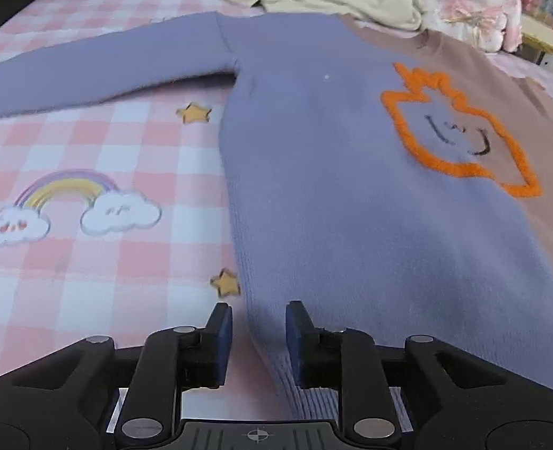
Input: How far apart are point x=294, y=288 and point x=160, y=143 in real space, point to point?
A) 77 mm B) 137 mm
Output: B) 137 mm
Input: Estimate depth: point x=234, y=360.
A) 259 mm B) 158 mm C) 700 mm D) 426 mm
Output: B) 158 mm
Input: Which has the larger distance to the camera, point x=160, y=143 or point x=468, y=249?
A) point x=160, y=143 B) point x=468, y=249
Output: A) point x=160, y=143
